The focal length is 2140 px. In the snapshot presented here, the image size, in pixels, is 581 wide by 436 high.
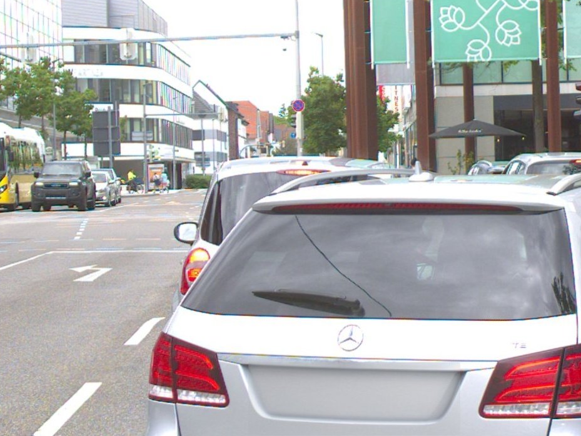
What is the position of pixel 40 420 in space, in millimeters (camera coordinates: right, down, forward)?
(-1483, 1195, 12804)

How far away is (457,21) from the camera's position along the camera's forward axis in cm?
7109

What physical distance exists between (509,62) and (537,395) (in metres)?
72.8

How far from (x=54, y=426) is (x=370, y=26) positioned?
6513 cm

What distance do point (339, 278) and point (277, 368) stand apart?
1.15 feet

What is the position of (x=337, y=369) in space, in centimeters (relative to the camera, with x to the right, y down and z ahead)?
(15, 48, 680)

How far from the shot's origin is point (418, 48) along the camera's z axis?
233 feet

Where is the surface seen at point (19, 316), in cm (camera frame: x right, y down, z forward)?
(-261, 94, 2074)

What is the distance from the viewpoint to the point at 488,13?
7109 cm

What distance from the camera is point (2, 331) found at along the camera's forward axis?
19378mm

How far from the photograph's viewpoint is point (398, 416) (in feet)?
21.9

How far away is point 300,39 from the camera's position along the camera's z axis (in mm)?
71572

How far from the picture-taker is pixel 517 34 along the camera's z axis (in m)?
71.1

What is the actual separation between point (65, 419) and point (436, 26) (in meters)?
58.9

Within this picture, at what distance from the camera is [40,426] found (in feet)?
40.9

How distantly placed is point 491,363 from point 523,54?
65.2 meters

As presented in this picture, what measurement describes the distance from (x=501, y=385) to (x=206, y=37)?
65.6 meters

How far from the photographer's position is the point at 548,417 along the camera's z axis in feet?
21.1
